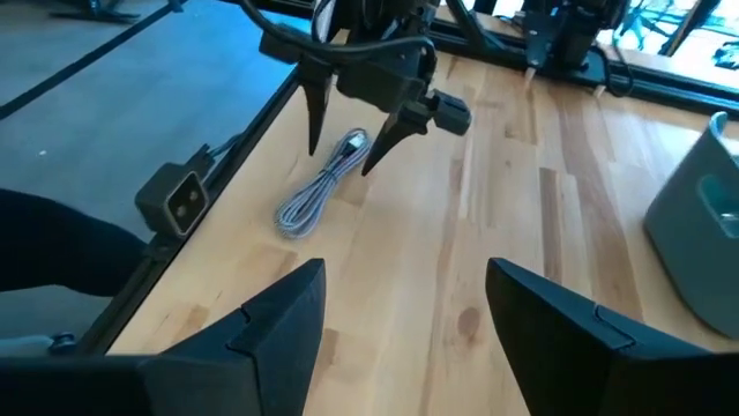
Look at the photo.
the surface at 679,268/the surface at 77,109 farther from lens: The surface at 77,109
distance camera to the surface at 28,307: 104.6 cm
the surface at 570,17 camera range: 53.1 cm
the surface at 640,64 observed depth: 62.0 cm
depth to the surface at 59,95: 169.1 cm
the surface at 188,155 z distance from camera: 152.6 cm
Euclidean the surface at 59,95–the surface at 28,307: 112.9 cm
